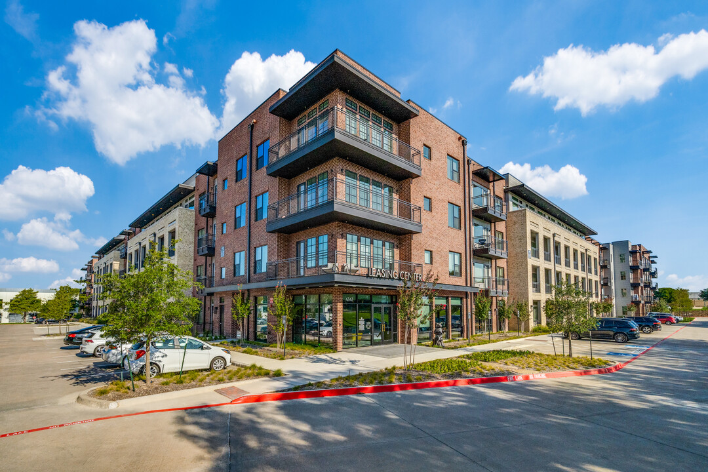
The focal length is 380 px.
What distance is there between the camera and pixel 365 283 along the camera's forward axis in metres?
19.3

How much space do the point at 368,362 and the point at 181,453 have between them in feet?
33.5

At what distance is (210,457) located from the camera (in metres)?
6.39

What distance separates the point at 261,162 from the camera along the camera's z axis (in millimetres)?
27047

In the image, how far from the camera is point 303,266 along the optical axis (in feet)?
72.4

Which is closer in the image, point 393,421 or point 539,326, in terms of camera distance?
point 393,421

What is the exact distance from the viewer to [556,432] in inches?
307

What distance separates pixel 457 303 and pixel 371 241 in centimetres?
977

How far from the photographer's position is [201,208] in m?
36.3

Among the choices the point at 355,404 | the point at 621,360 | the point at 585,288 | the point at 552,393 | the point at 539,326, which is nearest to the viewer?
the point at 355,404

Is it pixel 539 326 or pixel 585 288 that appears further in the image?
pixel 585 288

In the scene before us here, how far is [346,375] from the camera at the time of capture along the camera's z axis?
42.9 ft

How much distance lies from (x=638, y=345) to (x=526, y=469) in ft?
90.1

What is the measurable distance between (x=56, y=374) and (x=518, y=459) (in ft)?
55.2

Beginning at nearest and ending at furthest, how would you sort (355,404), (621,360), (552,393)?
1. (355,404)
2. (552,393)
3. (621,360)

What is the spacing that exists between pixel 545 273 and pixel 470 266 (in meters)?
15.9

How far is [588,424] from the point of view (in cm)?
845

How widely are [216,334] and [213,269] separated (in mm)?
5461

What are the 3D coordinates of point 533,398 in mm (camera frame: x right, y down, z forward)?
(5139, 4633, 10898)

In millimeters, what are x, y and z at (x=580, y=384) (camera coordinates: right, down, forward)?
(7836, 5137, 13203)

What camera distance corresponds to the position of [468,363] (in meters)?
15.8

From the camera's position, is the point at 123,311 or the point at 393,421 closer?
the point at 393,421

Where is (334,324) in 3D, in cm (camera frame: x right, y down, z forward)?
(-100, 460, 1978)
